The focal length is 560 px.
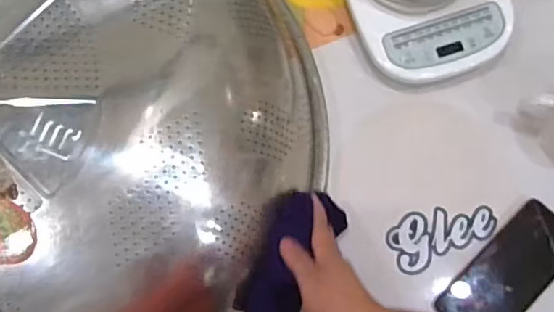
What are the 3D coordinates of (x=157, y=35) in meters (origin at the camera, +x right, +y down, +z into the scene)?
(-0.108, -0.106, 0.522)

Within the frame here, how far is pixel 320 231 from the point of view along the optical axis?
52.2 cm

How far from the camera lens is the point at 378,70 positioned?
0.652m

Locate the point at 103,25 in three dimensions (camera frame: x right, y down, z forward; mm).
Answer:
(-157, -114, 521)

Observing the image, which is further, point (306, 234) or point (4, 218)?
point (306, 234)

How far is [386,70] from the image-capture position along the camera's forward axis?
64.5cm

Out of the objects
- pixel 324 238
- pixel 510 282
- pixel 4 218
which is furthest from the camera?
pixel 510 282

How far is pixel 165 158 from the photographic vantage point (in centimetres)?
48.4

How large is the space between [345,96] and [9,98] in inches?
13.98

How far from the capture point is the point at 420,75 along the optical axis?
2.065 ft

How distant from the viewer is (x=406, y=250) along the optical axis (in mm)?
615

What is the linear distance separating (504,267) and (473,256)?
0.113 feet

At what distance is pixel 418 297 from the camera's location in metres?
0.597

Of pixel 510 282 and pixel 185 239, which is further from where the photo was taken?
pixel 510 282

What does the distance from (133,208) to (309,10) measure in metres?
0.348

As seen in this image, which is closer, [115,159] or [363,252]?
[115,159]

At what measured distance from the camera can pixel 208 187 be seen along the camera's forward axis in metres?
0.490

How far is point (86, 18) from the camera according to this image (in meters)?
0.523

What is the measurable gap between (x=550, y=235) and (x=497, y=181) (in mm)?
80

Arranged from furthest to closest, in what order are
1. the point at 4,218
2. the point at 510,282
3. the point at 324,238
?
the point at 510,282 > the point at 324,238 > the point at 4,218

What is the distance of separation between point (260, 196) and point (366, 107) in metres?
0.176

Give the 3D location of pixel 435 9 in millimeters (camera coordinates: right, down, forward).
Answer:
(173, -156, 641)

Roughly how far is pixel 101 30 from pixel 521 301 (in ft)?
1.661
